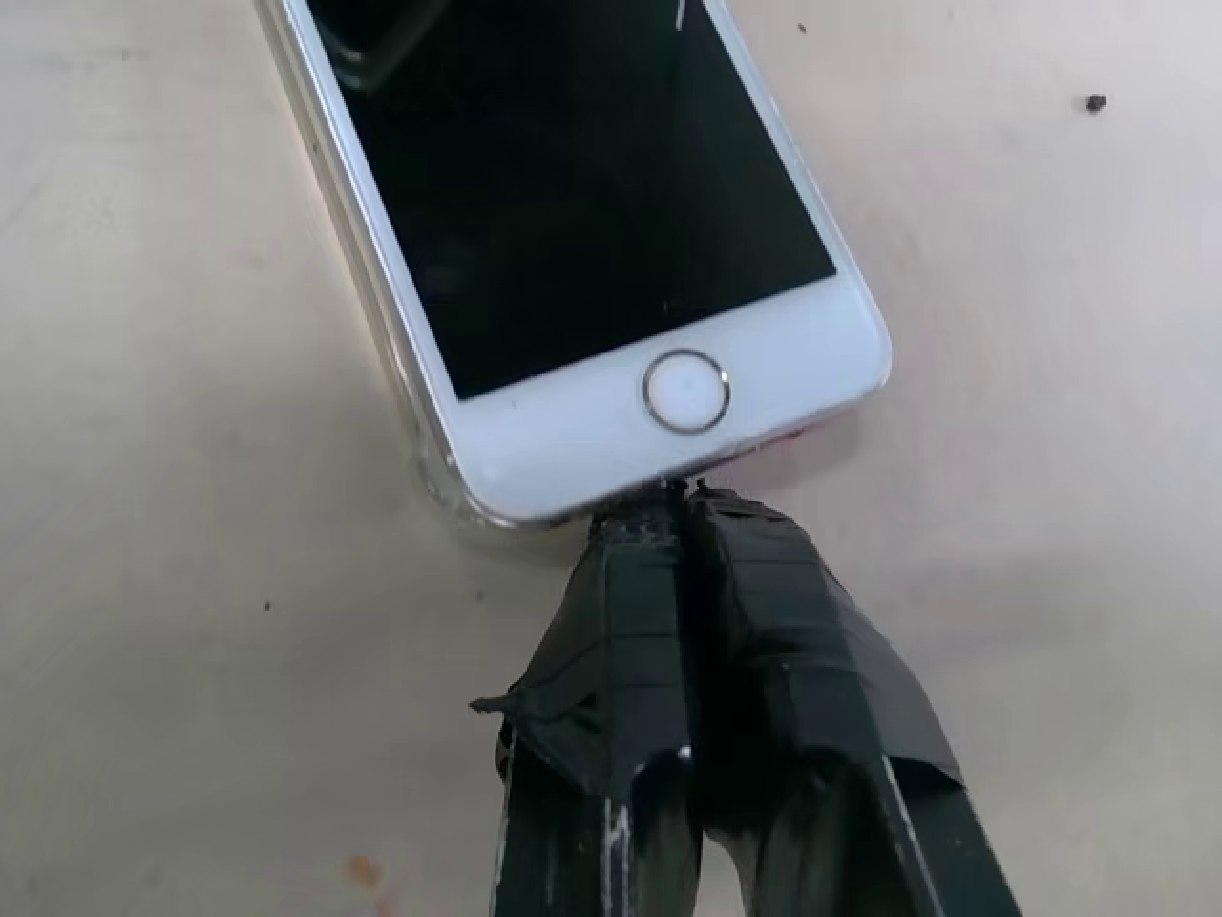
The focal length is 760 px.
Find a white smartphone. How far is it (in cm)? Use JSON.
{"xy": [617, 295], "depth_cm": 9.6}
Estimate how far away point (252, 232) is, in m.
0.097
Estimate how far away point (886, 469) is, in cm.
10.7
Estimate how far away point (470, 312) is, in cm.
9.2
